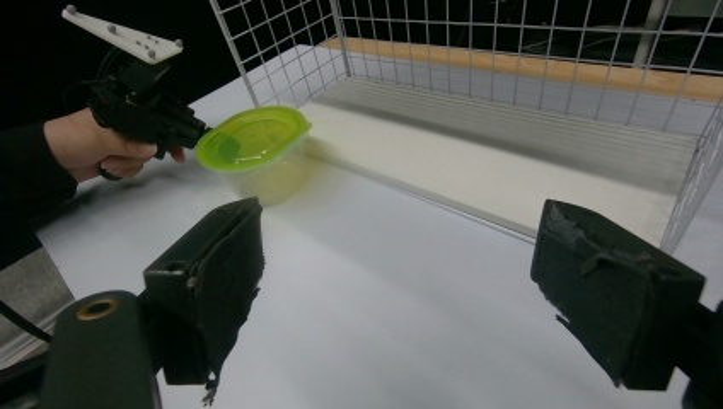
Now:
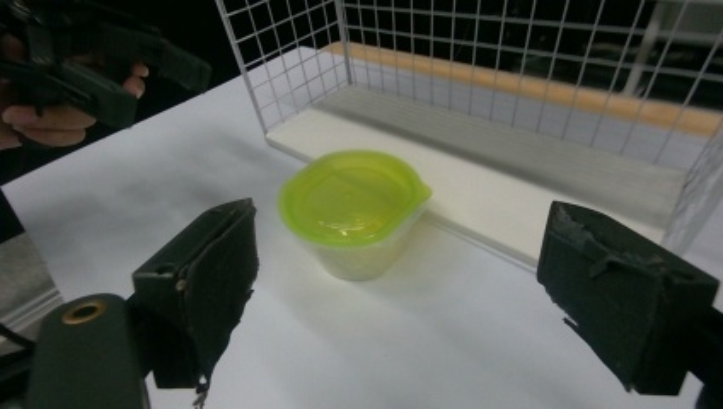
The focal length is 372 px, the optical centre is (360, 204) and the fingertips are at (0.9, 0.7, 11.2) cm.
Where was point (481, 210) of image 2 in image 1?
[483, 188]
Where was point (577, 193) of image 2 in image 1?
[582, 165]
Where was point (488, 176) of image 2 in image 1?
[490, 155]
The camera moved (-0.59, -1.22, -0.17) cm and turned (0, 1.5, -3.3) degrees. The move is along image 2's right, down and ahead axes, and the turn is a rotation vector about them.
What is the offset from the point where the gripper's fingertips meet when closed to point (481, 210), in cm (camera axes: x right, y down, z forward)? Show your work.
In image 1: (483, 188)
Lens distortion: small
Corrected for the turn = (483, 188) rotated by (0, -1.5, 3.3) degrees = (473, 195)
Disparity in y = 195 - 210 = -15 px
Pixels from centre = 195 - 204 = -9 px
Depth = (focal length * move down - pixels from centre * move ahead) / disparity = (372 * (-1.22) - (-9) * (-0.17)) / (-15) = (-453.84 - 1.53) / (-15) = -455.37 / (-15) = 30.4 cm
Right of the camera = (x - centre x) * depth / focal length = (481 - 360) * 30.4 / 372 = 9.9 cm
Down from the camera = (y - centre y) * depth / focal length = (210 - 204) * 30.4 / 372 = 0.5 cm
Offset = (right, down, depth) - fingertips = (9.9, 0.5, 30.4) - (0.9, 0.7, 11.2) = (9.0, -0.2, 19.2) cm
Is that point where the fingertips would close? no
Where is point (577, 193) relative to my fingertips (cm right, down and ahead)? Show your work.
In image 1: (582, 165)
Lens distortion: small
Corrected for the turn = (582, 165) rotated by (0, -1.5, 3.3) degrees = (571, 178)
Disparity in y = 178 - 193 = -15 px
Pixels from centre = 178 - 204 = -26 px
Depth = (focal length * move down - pixels from centre * move ahead) / disparity = (372 * (-1.22) - (-26) * (-0.17)) / (-15) = (-453.84 - 4.42) / (-15) = -458.26 / (-15) = 30.6 cm
Right of the camera = (x - centre x) * depth / focal length = (577 - 360) * 30.6 / 372 = 17.9 cm
Down from the camera = (y - centre y) * depth / focal length = (193 - 204) * 30.6 / 372 = -0.9 cm
Offset = (right, down, depth) - fingertips = (17.9, -0.9, 30.6) - (0.9, 0.7, 11.2) = (17.0, -1.6, 19.4) cm
Is that point where the fingertips would close? no
